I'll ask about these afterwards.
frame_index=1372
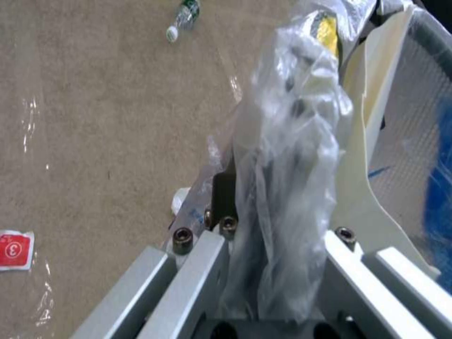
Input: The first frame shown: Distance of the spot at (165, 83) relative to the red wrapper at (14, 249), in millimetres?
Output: approximately 434 mm
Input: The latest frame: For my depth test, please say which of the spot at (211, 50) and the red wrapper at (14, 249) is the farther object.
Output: the spot at (211, 50)
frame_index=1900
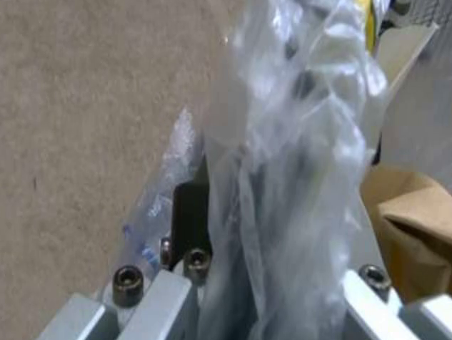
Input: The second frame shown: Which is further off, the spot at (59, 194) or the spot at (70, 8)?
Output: the spot at (70, 8)
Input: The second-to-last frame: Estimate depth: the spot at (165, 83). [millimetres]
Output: approximately 653 mm
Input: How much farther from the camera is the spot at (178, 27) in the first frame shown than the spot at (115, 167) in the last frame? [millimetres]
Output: 225 mm
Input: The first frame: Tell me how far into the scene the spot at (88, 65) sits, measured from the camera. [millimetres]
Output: approximately 567 mm
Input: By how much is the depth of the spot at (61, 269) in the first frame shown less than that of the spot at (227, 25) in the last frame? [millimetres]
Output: 367 mm
